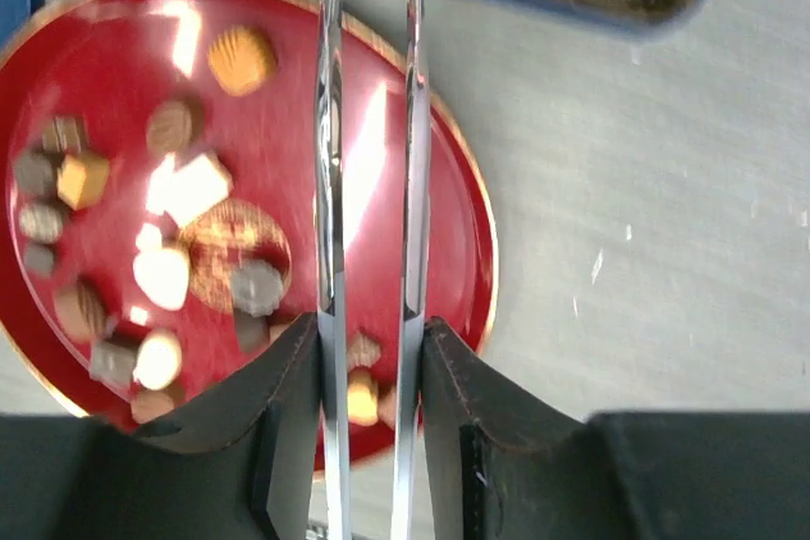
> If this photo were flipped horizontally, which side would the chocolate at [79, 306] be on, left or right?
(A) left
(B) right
B
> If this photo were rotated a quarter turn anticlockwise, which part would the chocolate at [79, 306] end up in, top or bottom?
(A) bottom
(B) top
A
